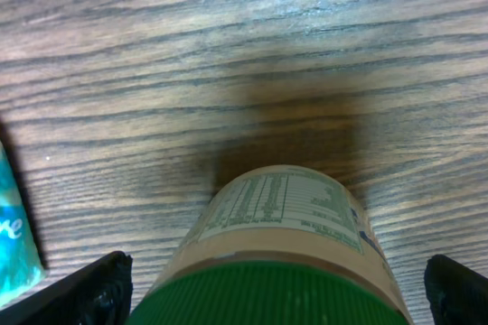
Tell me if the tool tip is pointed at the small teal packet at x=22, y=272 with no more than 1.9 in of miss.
no

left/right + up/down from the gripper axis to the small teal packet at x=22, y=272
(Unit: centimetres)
10.9 cm left and 2.1 cm down

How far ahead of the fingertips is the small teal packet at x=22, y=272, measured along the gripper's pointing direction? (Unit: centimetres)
1.7 cm

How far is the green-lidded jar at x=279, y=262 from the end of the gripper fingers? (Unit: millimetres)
37 mm

